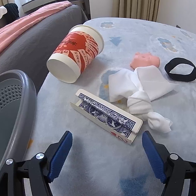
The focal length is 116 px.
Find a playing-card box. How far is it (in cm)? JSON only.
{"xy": [106, 116], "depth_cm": 12.5}
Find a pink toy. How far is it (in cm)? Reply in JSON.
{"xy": [145, 60], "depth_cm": 16.4}
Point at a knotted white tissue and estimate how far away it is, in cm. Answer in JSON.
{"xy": [136, 91], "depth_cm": 12.4}
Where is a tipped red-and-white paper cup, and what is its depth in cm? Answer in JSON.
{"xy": [74, 53], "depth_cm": 13.8}
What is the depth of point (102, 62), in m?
0.20
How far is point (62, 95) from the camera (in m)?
0.16
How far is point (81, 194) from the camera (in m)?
0.09
